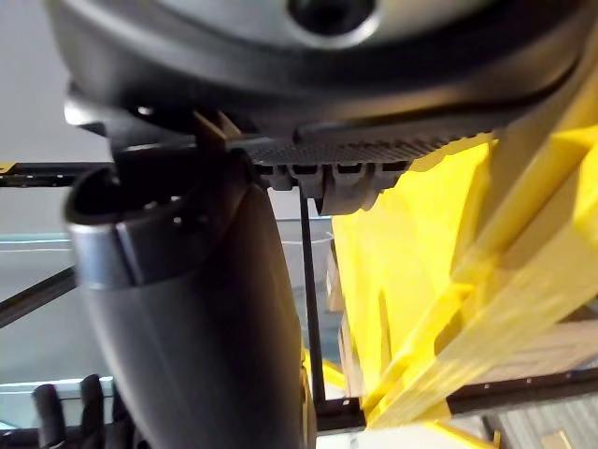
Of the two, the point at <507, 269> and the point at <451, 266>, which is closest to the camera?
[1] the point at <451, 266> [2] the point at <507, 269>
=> 2
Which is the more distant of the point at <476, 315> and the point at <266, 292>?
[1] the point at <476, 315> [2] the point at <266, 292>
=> 1
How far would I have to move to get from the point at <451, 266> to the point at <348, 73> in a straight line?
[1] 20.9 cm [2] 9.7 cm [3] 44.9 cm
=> 2
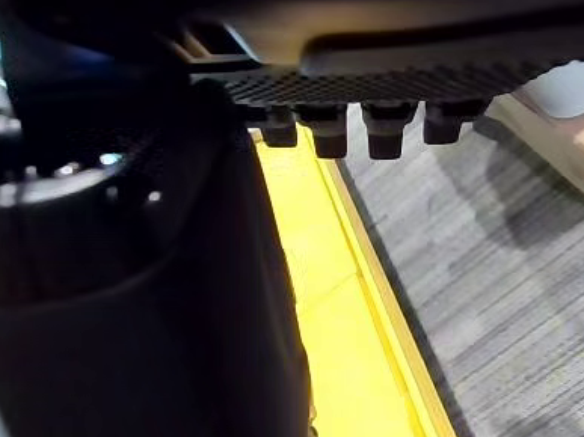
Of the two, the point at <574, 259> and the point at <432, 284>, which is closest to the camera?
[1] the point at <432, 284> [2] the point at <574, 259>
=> 2
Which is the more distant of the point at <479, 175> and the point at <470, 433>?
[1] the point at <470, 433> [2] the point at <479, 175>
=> 2
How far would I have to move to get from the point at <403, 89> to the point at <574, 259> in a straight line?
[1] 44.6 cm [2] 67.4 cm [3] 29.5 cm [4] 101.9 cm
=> 2
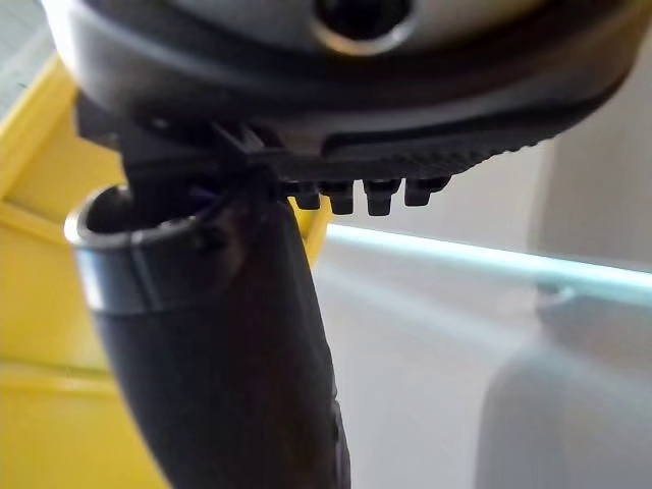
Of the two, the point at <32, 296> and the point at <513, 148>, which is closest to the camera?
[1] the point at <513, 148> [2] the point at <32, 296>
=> 1
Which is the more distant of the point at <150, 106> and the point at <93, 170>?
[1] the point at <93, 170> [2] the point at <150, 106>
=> 1
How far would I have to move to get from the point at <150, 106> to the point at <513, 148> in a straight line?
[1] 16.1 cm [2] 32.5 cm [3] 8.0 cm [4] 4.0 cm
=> 3
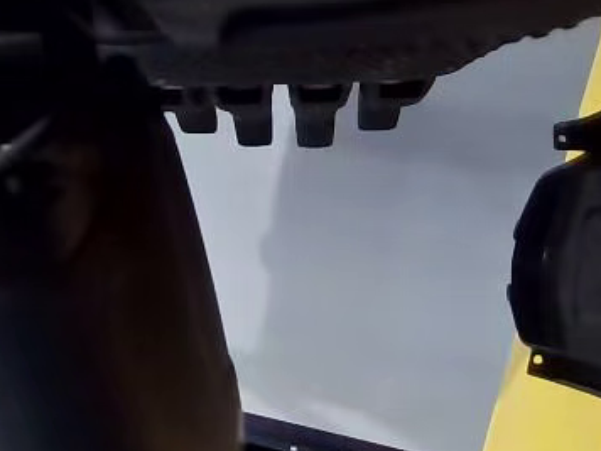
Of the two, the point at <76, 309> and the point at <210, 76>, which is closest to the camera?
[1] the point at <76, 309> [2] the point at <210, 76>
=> 1
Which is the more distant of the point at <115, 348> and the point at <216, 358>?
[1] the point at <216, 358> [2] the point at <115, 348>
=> 1
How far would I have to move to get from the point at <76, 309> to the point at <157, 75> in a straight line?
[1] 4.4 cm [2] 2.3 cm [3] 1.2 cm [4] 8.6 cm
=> 1
